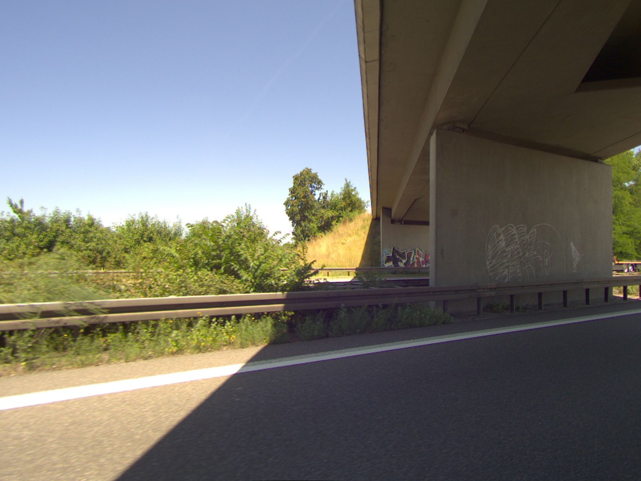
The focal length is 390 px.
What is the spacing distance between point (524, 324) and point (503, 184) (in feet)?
16.7

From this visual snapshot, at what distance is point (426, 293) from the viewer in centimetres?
844

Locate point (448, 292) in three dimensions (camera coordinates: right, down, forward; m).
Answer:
(2.81, 1.10, 8.85)

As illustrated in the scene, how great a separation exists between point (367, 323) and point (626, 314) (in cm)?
635

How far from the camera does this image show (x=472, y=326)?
7386mm

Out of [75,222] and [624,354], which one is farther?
[75,222]

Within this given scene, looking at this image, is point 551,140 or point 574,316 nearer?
point 574,316

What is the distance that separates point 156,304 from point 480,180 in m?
9.04

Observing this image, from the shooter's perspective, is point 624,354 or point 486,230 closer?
point 624,354

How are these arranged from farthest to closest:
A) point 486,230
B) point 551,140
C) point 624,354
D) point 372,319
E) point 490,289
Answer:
1. point 551,140
2. point 486,230
3. point 490,289
4. point 372,319
5. point 624,354

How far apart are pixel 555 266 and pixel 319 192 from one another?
41.9 metres

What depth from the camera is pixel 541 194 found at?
12.7m

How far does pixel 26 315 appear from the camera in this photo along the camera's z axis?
4.48m

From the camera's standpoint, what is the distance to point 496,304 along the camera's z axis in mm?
10824

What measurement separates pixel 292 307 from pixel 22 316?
161 inches

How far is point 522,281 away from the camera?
10468 mm

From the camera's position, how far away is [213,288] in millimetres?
5945

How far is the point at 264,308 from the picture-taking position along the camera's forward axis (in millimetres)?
6573

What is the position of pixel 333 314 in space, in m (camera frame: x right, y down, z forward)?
(0.24, 1.30, 7.24)

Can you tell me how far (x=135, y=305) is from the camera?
5289mm

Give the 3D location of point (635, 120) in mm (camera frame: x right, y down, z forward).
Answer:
(8501, -3123, 11218)

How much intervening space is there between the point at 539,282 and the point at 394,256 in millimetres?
27691

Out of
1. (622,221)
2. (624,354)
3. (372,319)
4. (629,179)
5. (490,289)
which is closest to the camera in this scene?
(624,354)
